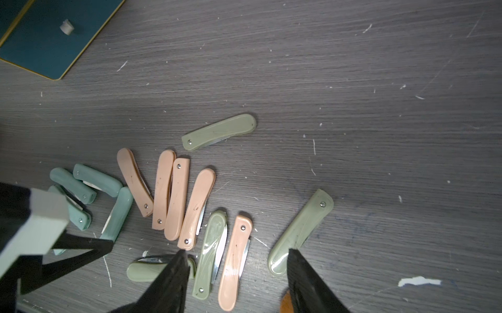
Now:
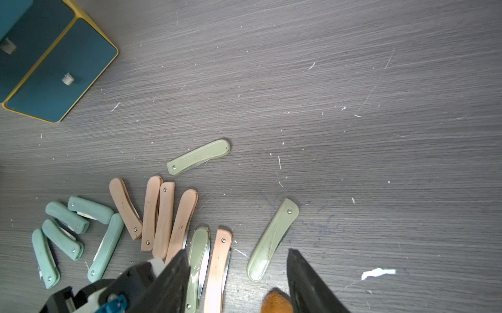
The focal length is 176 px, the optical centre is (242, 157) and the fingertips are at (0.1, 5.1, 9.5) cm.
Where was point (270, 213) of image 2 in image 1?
[298, 203]
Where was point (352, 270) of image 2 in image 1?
[388, 275]
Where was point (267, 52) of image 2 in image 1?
[311, 6]
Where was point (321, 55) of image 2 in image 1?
[382, 15]
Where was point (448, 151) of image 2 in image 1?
out of view
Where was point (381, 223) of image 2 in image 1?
[431, 228]
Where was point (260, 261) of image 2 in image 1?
[284, 254]
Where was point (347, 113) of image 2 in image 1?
[406, 93]
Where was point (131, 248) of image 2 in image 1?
[141, 225]
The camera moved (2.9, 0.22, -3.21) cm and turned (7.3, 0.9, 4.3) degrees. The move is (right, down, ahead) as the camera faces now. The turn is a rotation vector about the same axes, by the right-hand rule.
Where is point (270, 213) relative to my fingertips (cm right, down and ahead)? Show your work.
Match in image 1: (298, 203)
Lens distortion: small
Corrected for the turn = (298, 203) rotated by (-7.3, -0.9, -4.3) degrees = (301, 223)
Disparity in x = 301 - 270 = 31 px
Pixels from centre = 301 - 242 = 59 px
Depth = (focal length × move right - pixels from centre × move ahead) / disparity = (176 × 2.9 - 59 × (-3.21)) / 31 = (510.4 - (-189.39)) / 31 = 699.79 / 31 = 22.6 cm
Right of the camera ≈ 3.5 cm
Down from the camera ≈ 6.7 cm
From the fingertips = (right, down, depth) - fingertips = (3.5, 6.7, 22.6) - (0.1, 5.1, 9.5) = (3.4, 1.6, 13.1) cm
Between the fingers? no
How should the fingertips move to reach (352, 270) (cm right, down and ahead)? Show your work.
Match in image 1: (388, 275)
Lens distortion: small
Corrected for the turn = (388, 275) rotated by (-7.3, -0.9, -4.3) degrees = (407, 296)
Disparity in x = 407 - 352 = 55 px
Pixels from centre = 407 - 242 = 165 px
Depth = (focal length × move right - pixels from centre × move ahead) / disparity = (176 × 2.9 - 165 × (-3.21)) / 55 = (510.4 - (-529.65)) / 55 = 1040.05 / 55 = 18.9 cm
Right of the camera ≈ 11.8 cm
Down from the camera ≈ 11.4 cm
From the fingertips = (right, down, depth) - fingertips = (11.8, 11.4, 18.9) - (0.1, 5.1, 9.5) = (11.7, 6.3, 9.4) cm
Between the fingers? no
